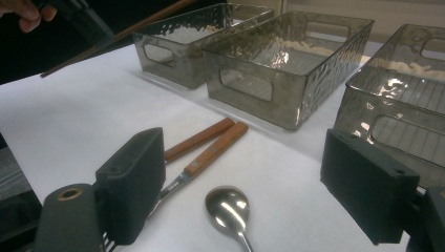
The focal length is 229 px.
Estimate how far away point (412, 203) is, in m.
0.065
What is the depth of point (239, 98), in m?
0.309
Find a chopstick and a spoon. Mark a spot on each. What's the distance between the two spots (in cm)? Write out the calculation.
Chopstick: pixel (121, 35), depth ≈ 29.5 cm
Spoon: pixel (228, 207), depth ≈ 20.2 cm
Difference in the image plane ≈ 23.3 cm
Depth difference = 29.5 - 20.2 = 9.3 cm
Total distance = sqrt(difference in the image plane^2 + depth difference^2) = sqrt(23.3^2 + 9.3^2) = 25.1 cm
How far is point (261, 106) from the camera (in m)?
0.290
